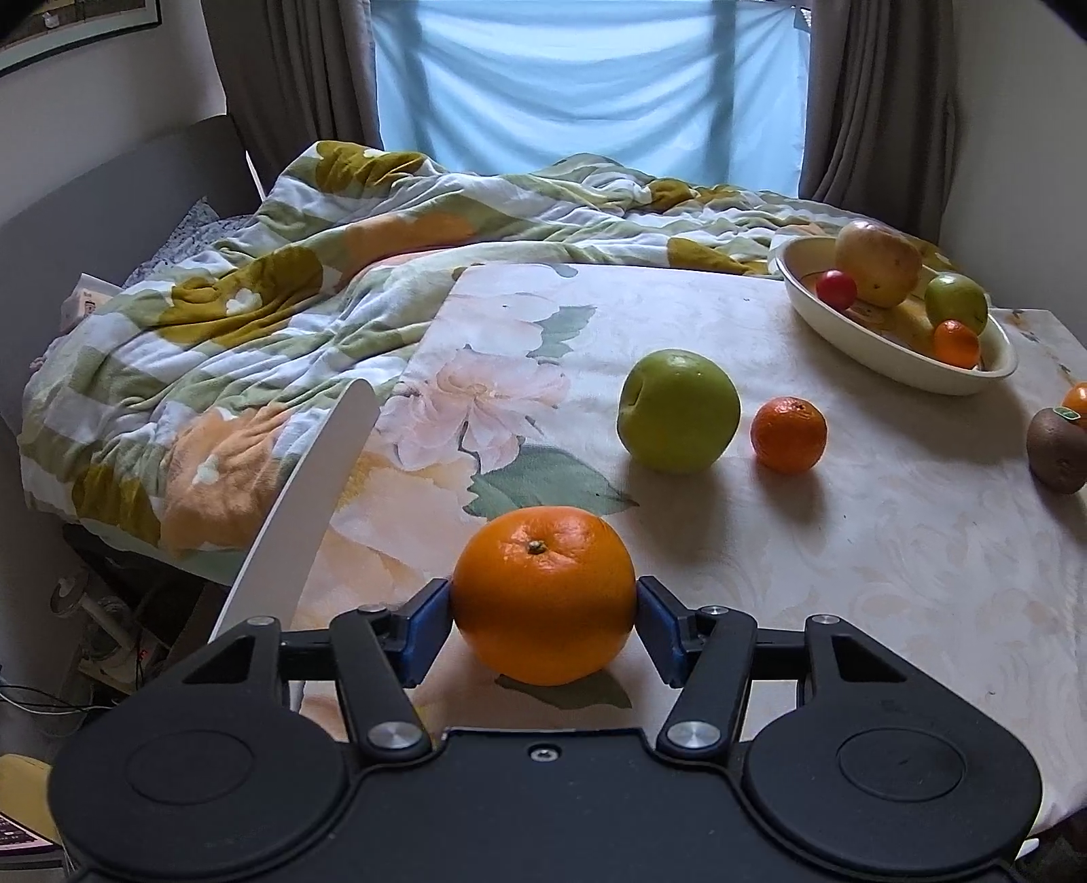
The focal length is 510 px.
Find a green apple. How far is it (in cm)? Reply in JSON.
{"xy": [677, 403], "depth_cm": 18.7}
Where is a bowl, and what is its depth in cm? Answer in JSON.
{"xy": [809, 255], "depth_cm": 33.1}
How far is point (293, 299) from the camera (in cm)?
76.4
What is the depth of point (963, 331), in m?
0.234
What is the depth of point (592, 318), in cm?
30.5
